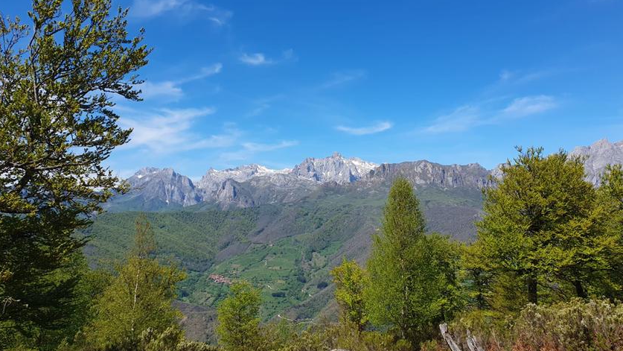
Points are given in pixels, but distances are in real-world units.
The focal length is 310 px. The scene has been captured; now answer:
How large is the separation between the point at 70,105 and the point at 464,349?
59.2 ft

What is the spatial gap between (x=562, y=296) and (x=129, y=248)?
115 feet

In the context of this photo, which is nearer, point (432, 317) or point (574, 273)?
point (574, 273)

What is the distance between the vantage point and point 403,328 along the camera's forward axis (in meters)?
23.3

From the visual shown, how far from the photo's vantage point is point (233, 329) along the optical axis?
103 feet

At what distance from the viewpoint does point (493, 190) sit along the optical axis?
2210 cm

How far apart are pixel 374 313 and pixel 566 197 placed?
14.9m

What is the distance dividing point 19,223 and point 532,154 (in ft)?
89.4

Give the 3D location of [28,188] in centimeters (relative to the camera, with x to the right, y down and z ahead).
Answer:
(-1016, 46, 1122)

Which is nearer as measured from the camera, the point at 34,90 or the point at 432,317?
the point at 34,90

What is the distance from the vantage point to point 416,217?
2514 centimetres

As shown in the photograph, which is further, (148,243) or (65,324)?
(148,243)

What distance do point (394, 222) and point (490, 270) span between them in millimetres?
7124

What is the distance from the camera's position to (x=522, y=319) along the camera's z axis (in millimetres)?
12634

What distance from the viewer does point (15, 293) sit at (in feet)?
36.4

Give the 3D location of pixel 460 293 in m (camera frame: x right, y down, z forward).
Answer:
(14.42, 11.47, 30.55)

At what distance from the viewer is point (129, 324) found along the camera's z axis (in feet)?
79.4

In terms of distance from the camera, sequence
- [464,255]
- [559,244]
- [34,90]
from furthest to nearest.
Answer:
[464,255], [559,244], [34,90]

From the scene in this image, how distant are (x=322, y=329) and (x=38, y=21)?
23426 mm

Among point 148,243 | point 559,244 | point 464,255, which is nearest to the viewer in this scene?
point 559,244

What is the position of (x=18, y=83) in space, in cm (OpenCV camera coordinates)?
(-1023, -322, 1092)

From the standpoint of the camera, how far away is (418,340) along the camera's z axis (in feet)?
70.1

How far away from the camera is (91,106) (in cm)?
1255
